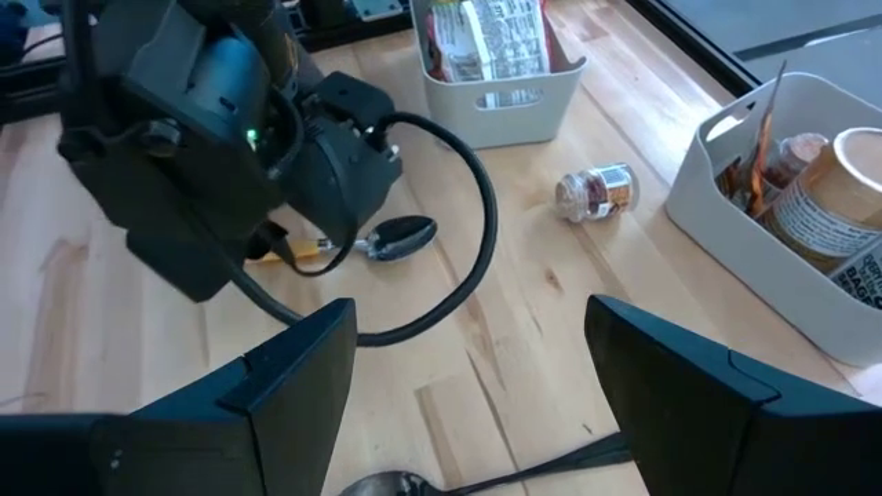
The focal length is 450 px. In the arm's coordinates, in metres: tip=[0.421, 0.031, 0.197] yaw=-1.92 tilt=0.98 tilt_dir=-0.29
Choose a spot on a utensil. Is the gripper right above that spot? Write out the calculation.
Utensil: at (608, 452)
Where the gripper would land: (484, 465)
Offset right in the image ≈ 0.076 m
Offset up in the image ≈ 0.007 m
Image right, in the arm's axes = (cos(yaw), sin(yaw)) = (cos(-1.92), sin(-1.92)) = (-0.342, -0.940)
Image up, in the arm's axes = (-sin(yaw), cos(yaw)) = (0.940, -0.342)
Move = offset right × image right + offset up × image up = 0.076 × (-0.342, -0.940) + 0.007 × (0.940, -0.342) = (-0.019, -0.074) m
New position = tip + move = (0.421, 0.031) + (-0.019, -0.074) = (0.402, -0.043) m
Distance to move = √((-0.019)² + (-0.074)²) = 0.076 m
Lined up (within 0.02 m)? 0.076 ≥ 0.02, so no
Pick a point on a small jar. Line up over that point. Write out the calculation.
Small jar: at (596, 192)
Where the gripper would land: (484, 465)
Offset right in the image ≈ 0.096 m
Offset up in the image ≈ 0.188 m
Image right, in the arm's axes = (cos(yaw), sin(yaw)) = (cos(-1.92), sin(-1.92)) = (-0.342, -0.940)
Image up, in the arm's axes = (-sin(yaw), cos(yaw)) = (0.940, -0.342)
Move = offset right × image right + offset up × image up = 0.096 × (-0.342, -0.940) + 0.188 × (0.940, -0.342) = (0.144, -0.155) m
New position = tip + move = (0.421, 0.031) + (0.144, -0.155) = (0.565, -0.124) m
Distance to move = √(0.144² + (-0.155)²) = 0.212 m
Already lined up (within 0.02 m)? 0.212 ≥ 0.02, so no
